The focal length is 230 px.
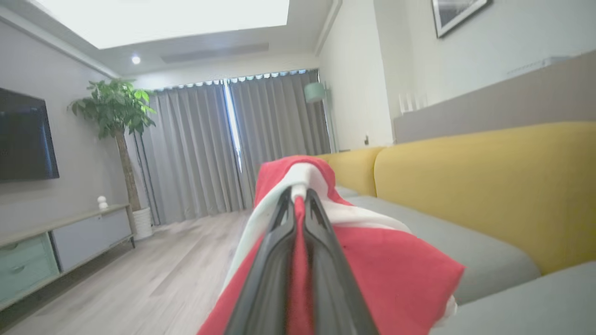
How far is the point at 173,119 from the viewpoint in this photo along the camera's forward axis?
3.372 m

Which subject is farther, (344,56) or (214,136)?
(214,136)

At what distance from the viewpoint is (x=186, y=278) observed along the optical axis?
60.36 inches

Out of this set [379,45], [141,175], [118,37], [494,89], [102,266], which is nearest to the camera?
[494,89]

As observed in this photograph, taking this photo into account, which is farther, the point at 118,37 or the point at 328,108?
the point at 328,108

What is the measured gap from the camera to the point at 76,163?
2.219 meters

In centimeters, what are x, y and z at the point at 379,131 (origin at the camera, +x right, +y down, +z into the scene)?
(72.8, -42.1, 205.1)

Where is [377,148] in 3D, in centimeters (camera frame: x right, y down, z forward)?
(60.0, -22.6, 172.2)

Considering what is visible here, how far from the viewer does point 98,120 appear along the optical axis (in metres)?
2.535

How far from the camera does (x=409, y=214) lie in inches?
41.00

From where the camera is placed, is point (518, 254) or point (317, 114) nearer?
point (518, 254)

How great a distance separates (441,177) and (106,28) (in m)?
3.265

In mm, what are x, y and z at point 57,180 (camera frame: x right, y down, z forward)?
(-2195, 20, 1979)

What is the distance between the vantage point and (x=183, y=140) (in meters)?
3.408

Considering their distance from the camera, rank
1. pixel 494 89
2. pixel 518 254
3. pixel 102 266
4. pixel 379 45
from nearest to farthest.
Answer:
1. pixel 518 254
2. pixel 494 89
3. pixel 379 45
4. pixel 102 266

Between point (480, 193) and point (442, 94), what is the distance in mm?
1095

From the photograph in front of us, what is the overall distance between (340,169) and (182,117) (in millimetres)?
2535

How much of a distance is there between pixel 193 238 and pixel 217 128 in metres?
1.755

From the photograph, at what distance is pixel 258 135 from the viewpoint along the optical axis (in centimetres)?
354.9

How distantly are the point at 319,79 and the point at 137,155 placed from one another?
299.6 centimetres

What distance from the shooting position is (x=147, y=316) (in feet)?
3.825

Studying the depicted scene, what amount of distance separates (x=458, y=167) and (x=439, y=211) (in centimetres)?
22.9

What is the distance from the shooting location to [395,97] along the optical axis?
182.2cm
